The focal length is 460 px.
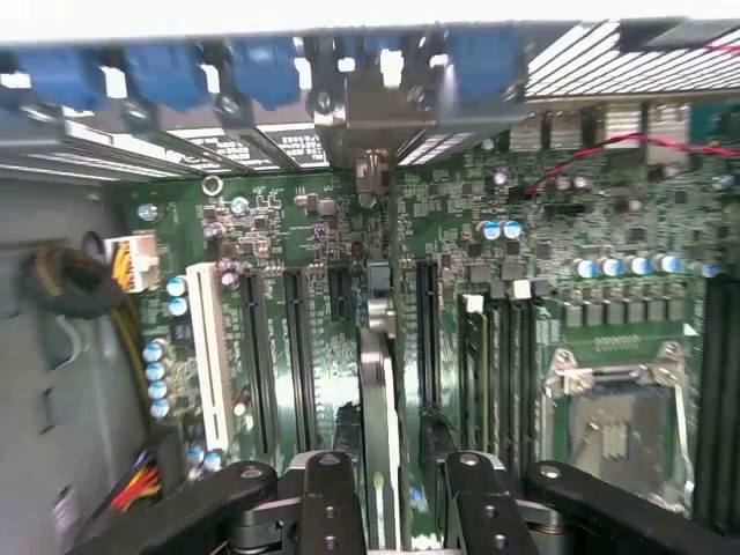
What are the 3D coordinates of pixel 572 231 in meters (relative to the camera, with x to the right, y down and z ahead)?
(0.097, -0.024, 0.216)

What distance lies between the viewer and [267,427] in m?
0.221

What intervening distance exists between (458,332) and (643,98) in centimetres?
12.4

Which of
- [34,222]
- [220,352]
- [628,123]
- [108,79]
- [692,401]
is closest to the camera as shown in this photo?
[108,79]

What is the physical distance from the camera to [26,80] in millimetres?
90

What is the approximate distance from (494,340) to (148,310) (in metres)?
0.165

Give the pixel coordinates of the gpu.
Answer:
(379,439)

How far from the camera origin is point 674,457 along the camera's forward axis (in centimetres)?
23.5

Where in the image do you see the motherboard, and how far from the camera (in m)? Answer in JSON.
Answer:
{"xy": [461, 289], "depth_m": 0.218}

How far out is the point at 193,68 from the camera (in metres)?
0.086

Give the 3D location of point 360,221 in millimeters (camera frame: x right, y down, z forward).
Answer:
(-4, -28, 211)

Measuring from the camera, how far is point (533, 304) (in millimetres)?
211

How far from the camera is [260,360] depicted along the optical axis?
217 mm

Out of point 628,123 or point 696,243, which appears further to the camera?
point 696,243

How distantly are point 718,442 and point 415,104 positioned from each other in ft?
0.823

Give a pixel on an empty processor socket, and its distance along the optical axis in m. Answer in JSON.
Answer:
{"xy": [620, 422], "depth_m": 0.230}

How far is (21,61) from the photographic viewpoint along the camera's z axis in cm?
8.4

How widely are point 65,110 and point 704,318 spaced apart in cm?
27.2

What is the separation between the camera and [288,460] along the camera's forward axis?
22.5 cm

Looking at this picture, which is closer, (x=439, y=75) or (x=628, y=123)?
(x=439, y=75)
